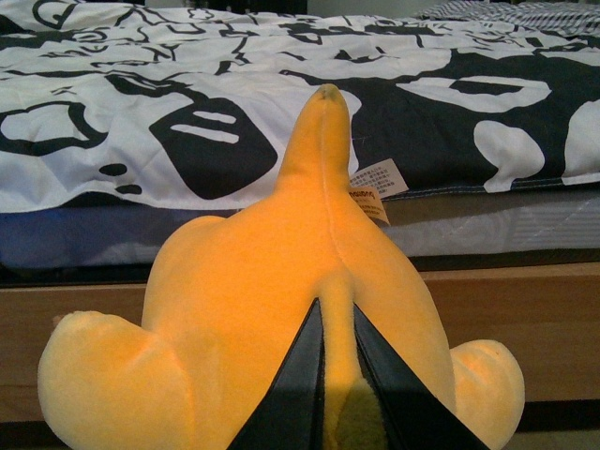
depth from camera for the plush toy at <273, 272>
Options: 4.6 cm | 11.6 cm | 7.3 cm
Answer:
11.6 cm
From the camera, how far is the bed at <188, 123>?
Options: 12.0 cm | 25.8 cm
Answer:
25.8 cm
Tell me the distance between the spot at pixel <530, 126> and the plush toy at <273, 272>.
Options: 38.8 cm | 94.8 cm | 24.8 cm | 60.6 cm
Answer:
24.8 cm
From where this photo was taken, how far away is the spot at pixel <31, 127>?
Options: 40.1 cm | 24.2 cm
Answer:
24.2 cm
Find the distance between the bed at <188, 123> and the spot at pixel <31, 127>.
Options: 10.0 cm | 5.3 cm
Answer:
10.0 cm
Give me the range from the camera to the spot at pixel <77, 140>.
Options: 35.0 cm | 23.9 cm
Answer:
23.9 cm
